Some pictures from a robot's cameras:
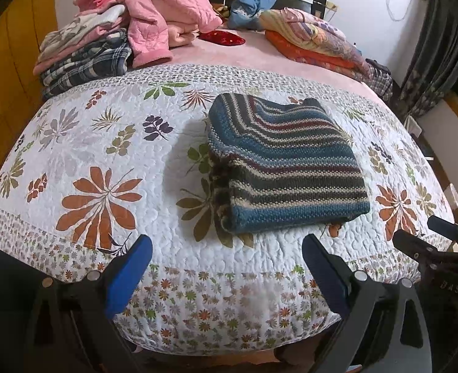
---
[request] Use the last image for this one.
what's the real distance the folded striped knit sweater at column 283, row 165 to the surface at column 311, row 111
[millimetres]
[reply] 156 millimeters
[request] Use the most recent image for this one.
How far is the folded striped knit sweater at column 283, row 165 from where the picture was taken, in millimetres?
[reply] 266 millimeters
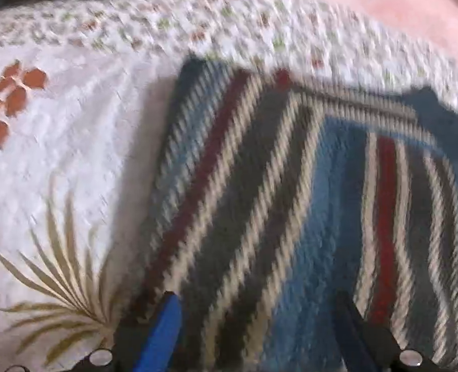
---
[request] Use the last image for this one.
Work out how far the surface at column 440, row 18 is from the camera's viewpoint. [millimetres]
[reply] 383 millimeters
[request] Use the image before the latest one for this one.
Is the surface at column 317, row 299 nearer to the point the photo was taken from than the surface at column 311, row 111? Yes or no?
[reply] Yes
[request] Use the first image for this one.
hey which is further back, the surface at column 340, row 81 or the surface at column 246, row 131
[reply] The surface at column 340, row 81
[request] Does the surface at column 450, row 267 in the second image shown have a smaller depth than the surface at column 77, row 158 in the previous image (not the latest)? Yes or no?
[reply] Yes
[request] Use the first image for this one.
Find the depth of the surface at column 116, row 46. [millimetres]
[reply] 464 millimeters
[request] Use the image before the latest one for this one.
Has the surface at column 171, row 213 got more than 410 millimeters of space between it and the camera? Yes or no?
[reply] No
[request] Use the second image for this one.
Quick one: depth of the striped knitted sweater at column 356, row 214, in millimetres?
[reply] 161 millimeters
